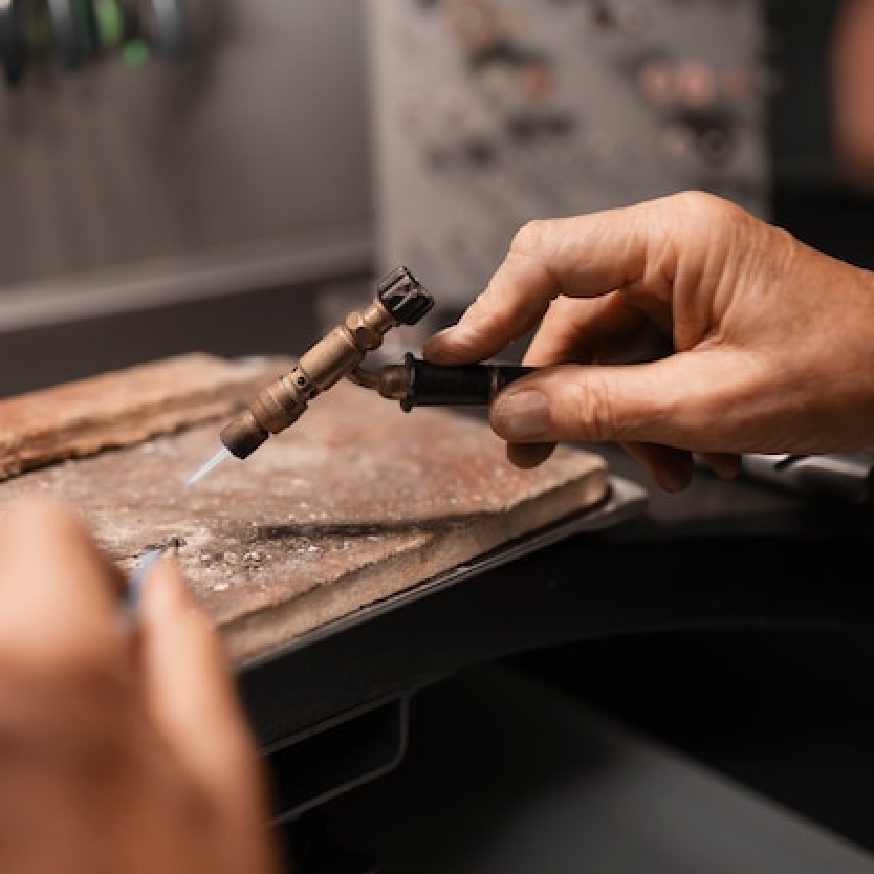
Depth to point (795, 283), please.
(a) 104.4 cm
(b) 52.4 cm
(b)
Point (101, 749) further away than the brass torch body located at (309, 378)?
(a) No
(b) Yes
(a)
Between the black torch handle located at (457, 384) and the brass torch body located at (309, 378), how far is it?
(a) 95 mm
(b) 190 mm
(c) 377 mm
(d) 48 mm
(d)
